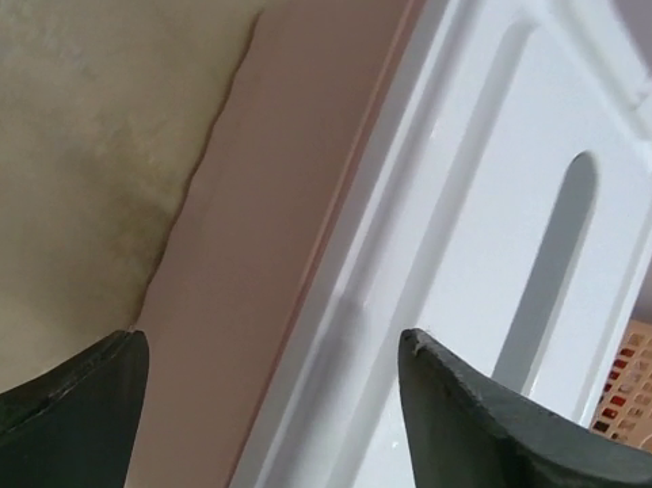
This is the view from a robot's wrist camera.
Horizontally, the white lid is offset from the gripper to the right.
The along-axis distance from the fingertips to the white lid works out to 9.0 cm.
